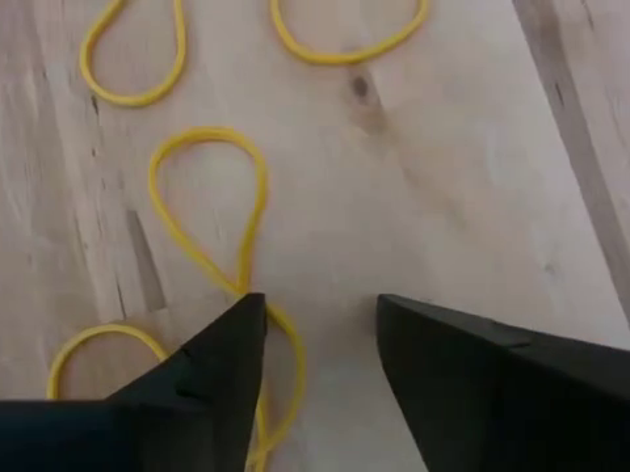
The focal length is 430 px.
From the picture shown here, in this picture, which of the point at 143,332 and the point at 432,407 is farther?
the point at 143,332

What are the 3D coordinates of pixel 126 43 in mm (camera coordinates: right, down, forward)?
(-49, -50, 107)

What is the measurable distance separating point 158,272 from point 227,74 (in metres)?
0.05

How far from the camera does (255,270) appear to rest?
0.340 ft

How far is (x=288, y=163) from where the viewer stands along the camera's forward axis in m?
0.11

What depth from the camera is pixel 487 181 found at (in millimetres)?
112

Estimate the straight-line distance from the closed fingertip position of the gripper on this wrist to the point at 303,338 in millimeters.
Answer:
10

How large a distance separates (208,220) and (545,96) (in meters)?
0.09

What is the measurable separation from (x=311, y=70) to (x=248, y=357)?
7.5 cm

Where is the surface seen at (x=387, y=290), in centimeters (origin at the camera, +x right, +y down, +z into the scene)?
(1.8, 1.3, 10.6)

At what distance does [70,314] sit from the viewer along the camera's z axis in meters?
0.10

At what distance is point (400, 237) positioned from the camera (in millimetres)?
108

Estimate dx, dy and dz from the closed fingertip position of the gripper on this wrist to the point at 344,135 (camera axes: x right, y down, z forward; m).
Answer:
(0.006, -0.045, 0.000)

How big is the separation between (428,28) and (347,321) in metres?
0.08

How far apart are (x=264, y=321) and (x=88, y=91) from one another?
0.244 ft

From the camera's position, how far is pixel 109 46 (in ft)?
0.35

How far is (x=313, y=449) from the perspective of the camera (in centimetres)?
10.0

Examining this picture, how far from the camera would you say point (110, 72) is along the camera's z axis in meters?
0.11

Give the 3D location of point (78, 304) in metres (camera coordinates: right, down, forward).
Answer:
(-0.058, 0.017, 0.098)

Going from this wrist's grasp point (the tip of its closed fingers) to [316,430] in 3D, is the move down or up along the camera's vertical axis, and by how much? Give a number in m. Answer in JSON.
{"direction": "down", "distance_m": 0.027}

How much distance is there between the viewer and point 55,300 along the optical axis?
0.10m

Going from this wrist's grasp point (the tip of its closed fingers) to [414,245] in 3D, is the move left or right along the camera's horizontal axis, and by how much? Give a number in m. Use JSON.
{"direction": "right", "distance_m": 0.023}

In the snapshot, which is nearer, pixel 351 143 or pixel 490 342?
pixel 490 342

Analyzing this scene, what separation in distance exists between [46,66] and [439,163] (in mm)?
105
